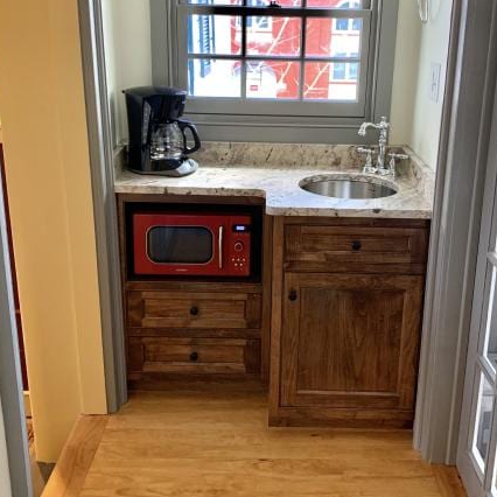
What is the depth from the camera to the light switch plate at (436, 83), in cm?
235.5
